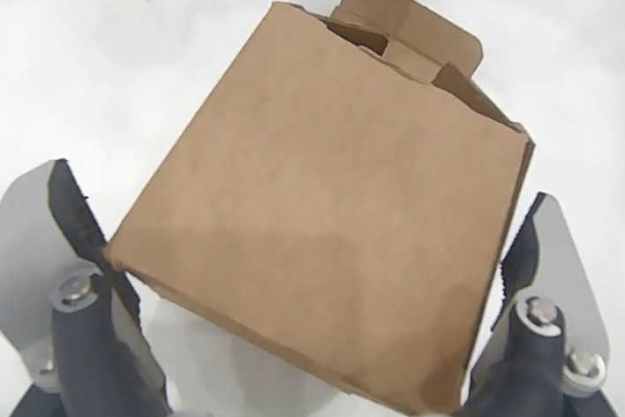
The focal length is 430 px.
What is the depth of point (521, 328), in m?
0.079
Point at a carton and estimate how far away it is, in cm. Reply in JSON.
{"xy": [328, 210], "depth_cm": 9.5}
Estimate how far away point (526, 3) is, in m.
0.256
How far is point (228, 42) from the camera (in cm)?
20.1
